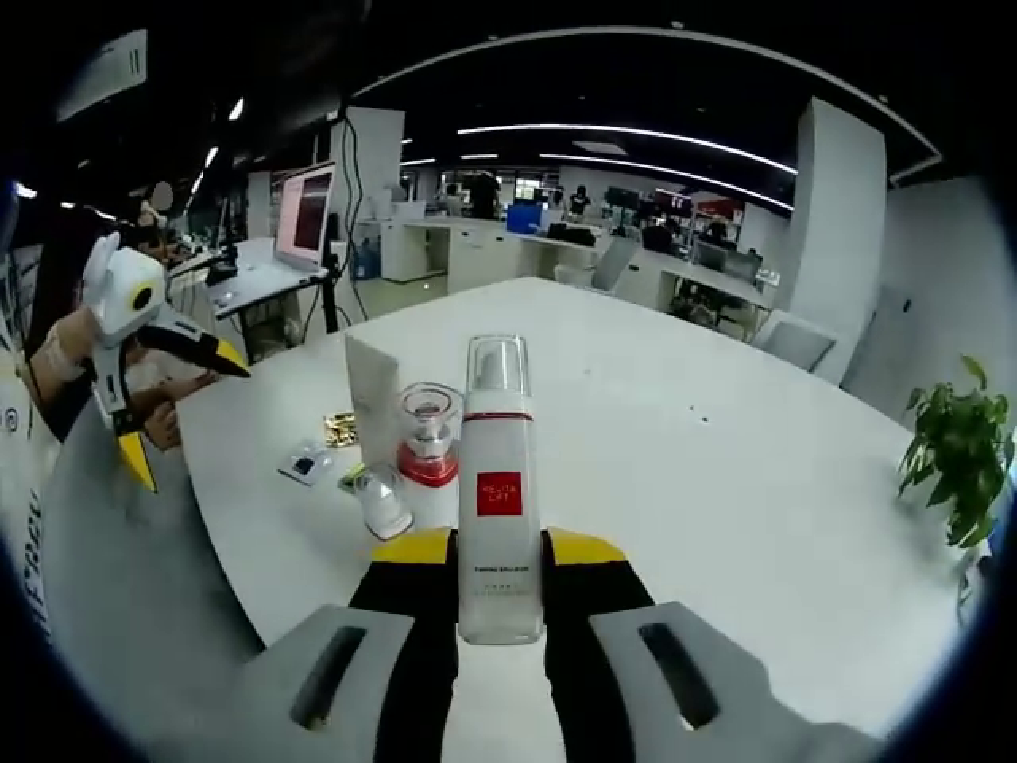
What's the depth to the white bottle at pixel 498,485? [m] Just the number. 0.112
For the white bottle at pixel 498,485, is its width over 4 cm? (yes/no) No
